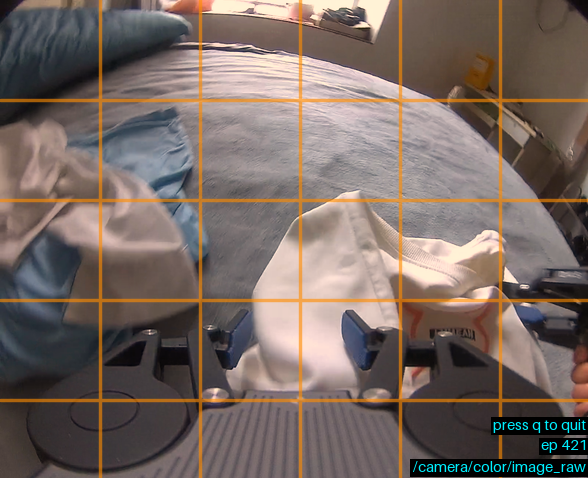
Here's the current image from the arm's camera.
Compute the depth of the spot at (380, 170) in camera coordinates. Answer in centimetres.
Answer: 38.8
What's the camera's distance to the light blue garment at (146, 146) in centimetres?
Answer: 30.2
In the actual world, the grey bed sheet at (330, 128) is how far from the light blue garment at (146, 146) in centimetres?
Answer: 30.2
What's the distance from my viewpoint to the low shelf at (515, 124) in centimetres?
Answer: 103.8
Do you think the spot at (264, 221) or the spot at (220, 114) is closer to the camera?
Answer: spot at (264, 221)
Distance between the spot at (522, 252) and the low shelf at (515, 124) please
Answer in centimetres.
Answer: 126.4
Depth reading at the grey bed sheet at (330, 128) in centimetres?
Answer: 44.1
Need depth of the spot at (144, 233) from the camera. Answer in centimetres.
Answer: 17.9
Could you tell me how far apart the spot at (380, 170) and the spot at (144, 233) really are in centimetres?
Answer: 33.5
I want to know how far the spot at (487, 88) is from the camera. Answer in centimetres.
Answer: 127.8
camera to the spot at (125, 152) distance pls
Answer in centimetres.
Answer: 28.8
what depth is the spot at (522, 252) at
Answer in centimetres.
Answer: 37.2
